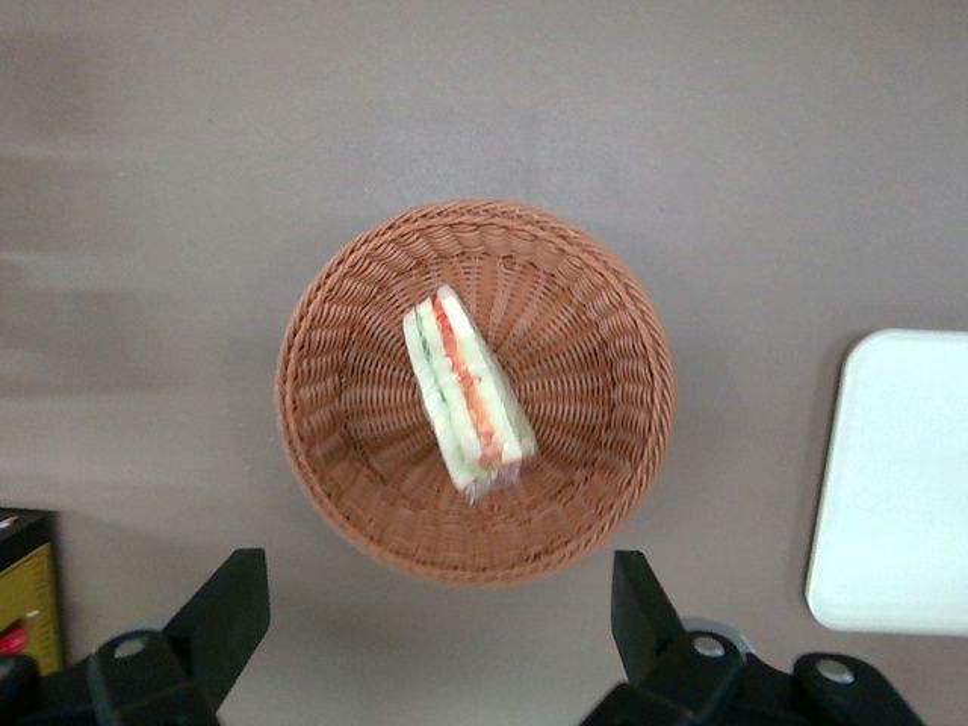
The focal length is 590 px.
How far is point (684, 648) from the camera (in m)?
0.10
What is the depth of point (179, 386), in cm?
49.0
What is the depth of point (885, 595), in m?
0.52
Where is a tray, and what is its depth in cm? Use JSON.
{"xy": [893, 484], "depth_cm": 49.7}
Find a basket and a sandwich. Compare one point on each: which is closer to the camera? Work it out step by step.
Basket: at (339, 454), depth ≈ 47.3 cm
Sandwich: at (462, 398), depth ≈ 38.6 cm
Depths: 38.6 < 47.3
Answer: sandwich
